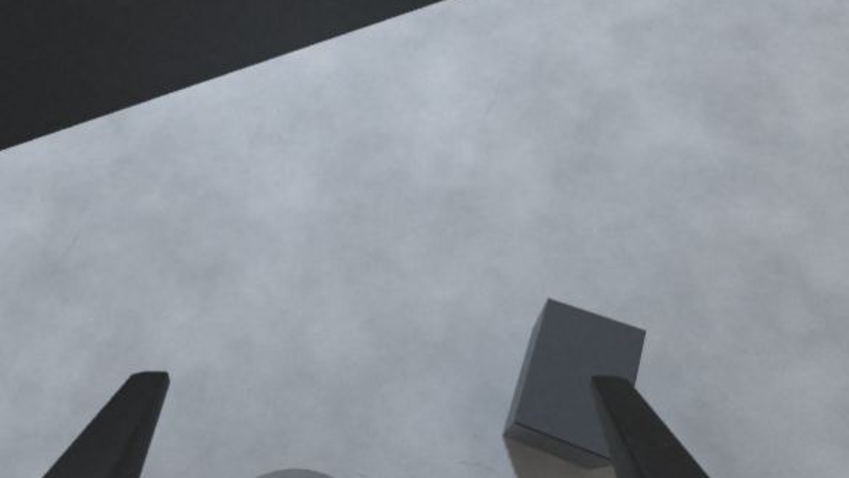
TCP correction for the block at (x=564, y=381): 0.077 metres right and 0.106 metres down
point (x=679, y=268) side relative to gripper (left/right): Right
forward gap from the jaw tips along the gripper's axis to the block at (x=564, y=381): 0.095 metres
point (x=166, y=121) horizontal side vs hand: Left
